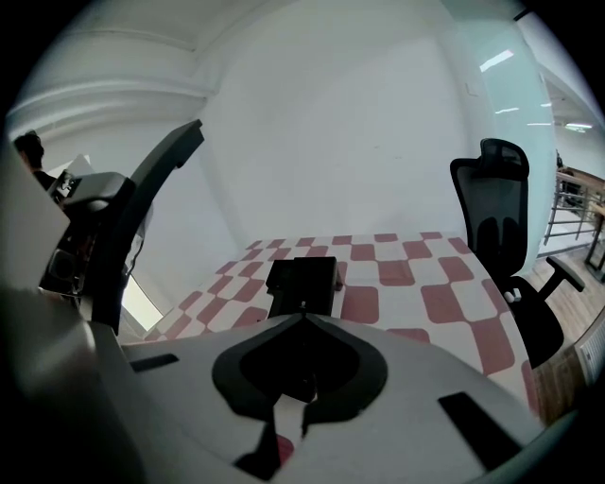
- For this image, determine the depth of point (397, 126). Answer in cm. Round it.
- About 62 centimeters from the camera.
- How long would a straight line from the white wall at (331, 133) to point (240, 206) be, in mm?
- 1024 millimeters or so.
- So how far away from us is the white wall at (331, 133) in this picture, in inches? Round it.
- 31 inches or so.
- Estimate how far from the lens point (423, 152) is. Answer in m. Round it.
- Around 0.63 meters.
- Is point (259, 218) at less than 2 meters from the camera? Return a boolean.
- true
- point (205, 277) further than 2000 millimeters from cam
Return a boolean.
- false
